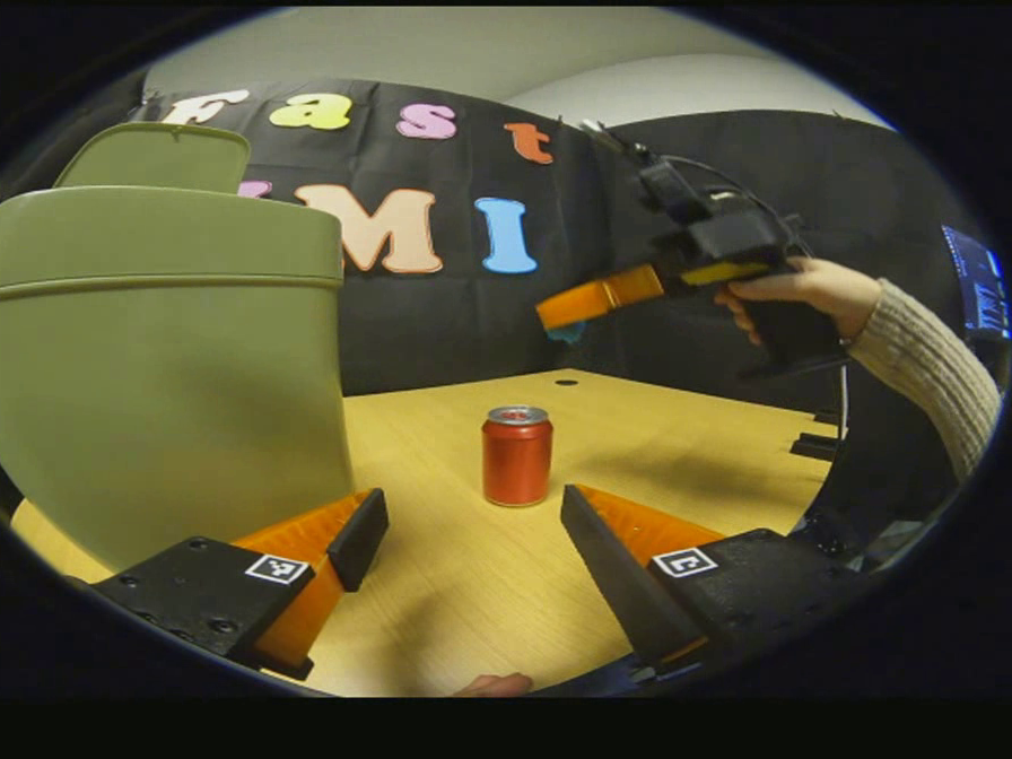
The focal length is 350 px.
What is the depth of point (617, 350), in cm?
96.7
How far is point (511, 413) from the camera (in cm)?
30.0
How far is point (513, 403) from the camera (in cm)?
70.9
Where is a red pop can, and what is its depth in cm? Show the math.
Position in the image: (518, 424)
Edge pixels: (483, 456), (550, 456)
Apparent size = 550 - 483 = 67 px
Physical size ~ 5.7 cm
Depth = focal length * physical size / apparent size = 350 * 5.7 / 67 = 29.8 cm
